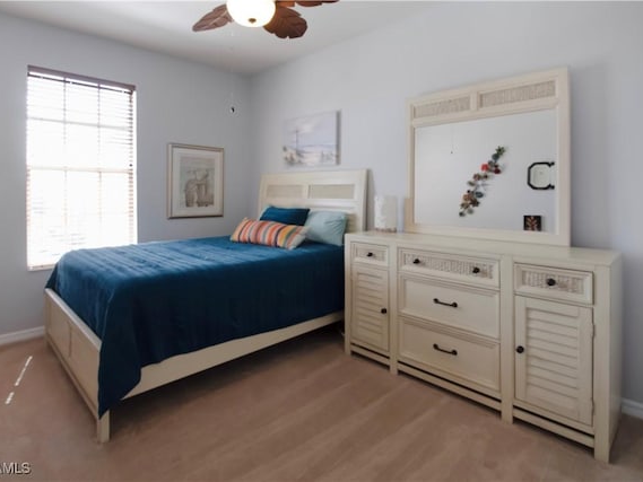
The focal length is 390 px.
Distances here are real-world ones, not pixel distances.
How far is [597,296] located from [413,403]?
1108 mm

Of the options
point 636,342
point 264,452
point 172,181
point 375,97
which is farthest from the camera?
point 172,181

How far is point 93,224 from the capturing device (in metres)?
3.64

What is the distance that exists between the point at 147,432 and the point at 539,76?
2.97 meters

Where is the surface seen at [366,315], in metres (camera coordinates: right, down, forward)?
(0.32, 0.54, 2.83)

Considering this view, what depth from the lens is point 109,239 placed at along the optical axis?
375 cm

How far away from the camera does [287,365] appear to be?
9.11 feet

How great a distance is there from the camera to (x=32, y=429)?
1.98m

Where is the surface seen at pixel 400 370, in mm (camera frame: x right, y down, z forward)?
(529, 871, 2638)

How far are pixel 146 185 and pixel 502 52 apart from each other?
331 cm

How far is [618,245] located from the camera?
7.24 feet

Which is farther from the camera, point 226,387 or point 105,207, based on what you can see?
point 105,207

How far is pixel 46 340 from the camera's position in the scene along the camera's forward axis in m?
3.11

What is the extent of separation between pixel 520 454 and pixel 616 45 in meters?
2.20

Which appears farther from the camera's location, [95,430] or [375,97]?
[375,97]

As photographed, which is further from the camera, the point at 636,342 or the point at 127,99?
the point at 127,99

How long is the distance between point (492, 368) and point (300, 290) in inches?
52.0

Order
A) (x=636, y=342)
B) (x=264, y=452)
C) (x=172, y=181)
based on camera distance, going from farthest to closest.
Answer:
(x=172, y=181)
(x=636, y=342)
(x=264, y=452)

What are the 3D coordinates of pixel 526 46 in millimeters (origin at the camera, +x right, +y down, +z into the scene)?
(1295, -1232, 2508)

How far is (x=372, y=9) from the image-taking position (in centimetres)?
301

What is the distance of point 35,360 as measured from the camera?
111 inches

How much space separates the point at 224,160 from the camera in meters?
4.52

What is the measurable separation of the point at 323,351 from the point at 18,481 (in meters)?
1.91
